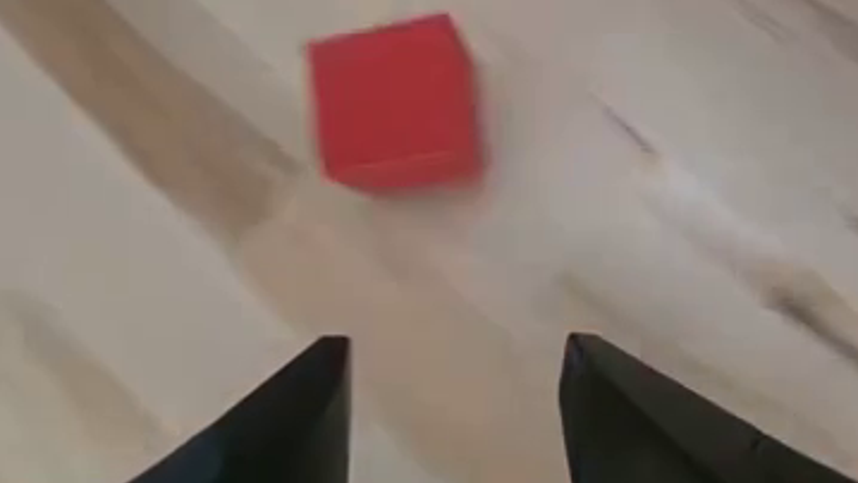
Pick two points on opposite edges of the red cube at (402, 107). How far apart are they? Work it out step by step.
Real span ~ 3.4 cm
Edge pixels: (314, 117), (480, 100)
Span in pixels = sqrt((480 - 314)**2 + (117 - 100)**2) = 167 px
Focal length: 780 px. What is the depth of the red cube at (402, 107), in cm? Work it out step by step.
Distance = focal length * real span / span in pixels = 780 * 3.4 / 167 = 15.9 cm
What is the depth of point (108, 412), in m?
0.203
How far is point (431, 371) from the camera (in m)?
0.177
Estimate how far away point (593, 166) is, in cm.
17.0
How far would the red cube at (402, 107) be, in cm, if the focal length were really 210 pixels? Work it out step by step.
Distance = focal length * real span / span in pixels = 210 * 3.4 / 167 = 4.3 cm
